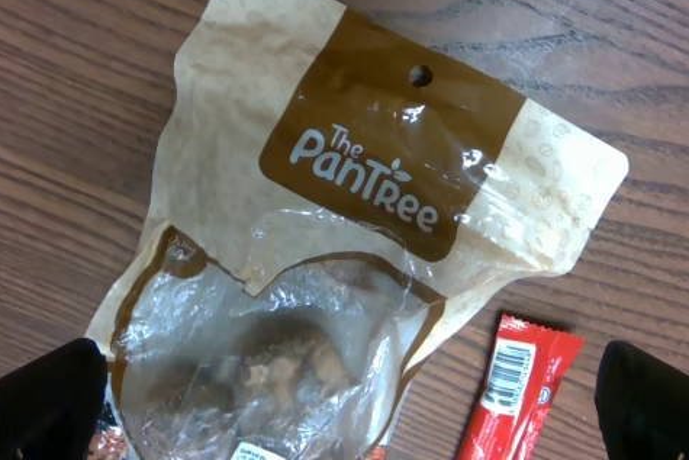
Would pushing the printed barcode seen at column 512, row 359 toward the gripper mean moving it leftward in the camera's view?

Yes.

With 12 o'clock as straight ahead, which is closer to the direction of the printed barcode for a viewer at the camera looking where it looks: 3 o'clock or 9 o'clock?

3 o'clock.

